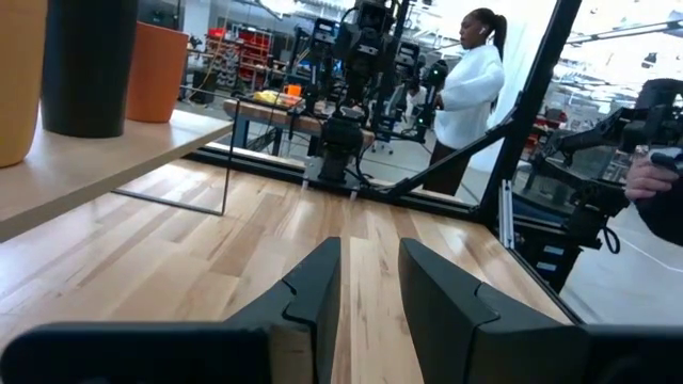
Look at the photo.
which of the spot at pixel (306,238) and the spot at pixel (216,303) does the camera see from farther away
The spot at pixel (306,238).

distance camera the spot at pixel (85,184)
Around 217 millimeters.

Find the depth of the spot at pixel (542,290).
Around 552 millimeters.

Find the depth of the spot at pixel (42,200).
Around 187 millimeters.

I want to know how far the spot at pixel (604,194) is from the camera.
Around 767 millimeters.

How far back from the lens is the spot at pixel (120,245)?
Around 417 millimeters.

How far is the spot at pixel (216,303) to the spot at pixel (42,200)?
Around 209 millimeters.

